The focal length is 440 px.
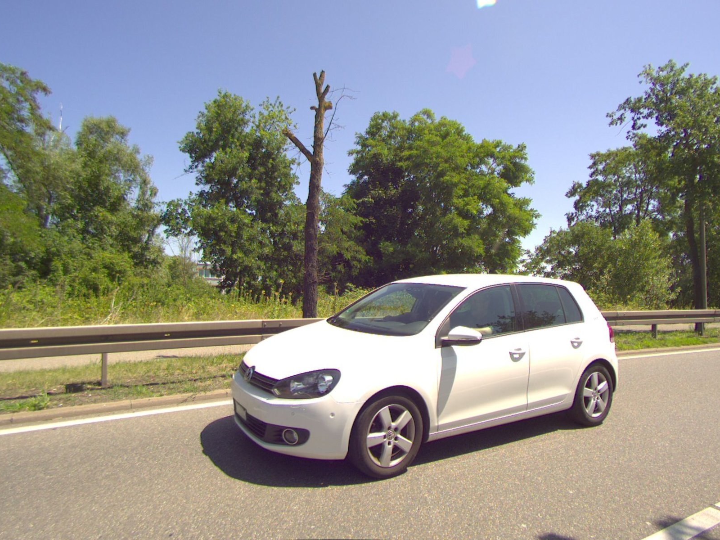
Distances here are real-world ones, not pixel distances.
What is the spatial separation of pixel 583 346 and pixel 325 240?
1858 centimetres

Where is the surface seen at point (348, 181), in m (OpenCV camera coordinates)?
(-0.82, -5.66, 29.52)

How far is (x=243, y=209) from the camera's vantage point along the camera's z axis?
18842 mm

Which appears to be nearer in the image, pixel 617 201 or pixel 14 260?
pixel 14 260

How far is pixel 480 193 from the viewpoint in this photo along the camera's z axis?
997 inches

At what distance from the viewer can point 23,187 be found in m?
21.6

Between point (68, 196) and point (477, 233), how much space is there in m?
19.5

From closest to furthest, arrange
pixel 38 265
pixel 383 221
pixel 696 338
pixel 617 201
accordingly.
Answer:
1. pixel 696 338
2. pixel 38 265
3. pixel 383 221
4. pixel 617 201

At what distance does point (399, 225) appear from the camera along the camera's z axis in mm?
24756

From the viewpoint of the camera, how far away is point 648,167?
1340 cm

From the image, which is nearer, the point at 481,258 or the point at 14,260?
the point at 14,260

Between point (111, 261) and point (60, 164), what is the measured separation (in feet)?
35.3

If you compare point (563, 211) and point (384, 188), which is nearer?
point (384, 188)

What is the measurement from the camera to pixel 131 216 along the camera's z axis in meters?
26.0

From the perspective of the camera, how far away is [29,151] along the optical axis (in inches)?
732

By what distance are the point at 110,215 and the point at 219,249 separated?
6.55m

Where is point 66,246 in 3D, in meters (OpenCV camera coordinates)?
(-12.83, -0.98, 18.81)

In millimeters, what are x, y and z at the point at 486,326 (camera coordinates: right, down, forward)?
(1102, 470, 3916)

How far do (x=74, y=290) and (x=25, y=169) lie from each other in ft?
28.7

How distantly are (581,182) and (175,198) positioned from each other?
3542 centimetres

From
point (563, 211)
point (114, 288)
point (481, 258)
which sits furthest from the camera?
point (563, 211)

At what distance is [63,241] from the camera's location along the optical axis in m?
18.5

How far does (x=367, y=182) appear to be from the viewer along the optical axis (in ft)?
82.1
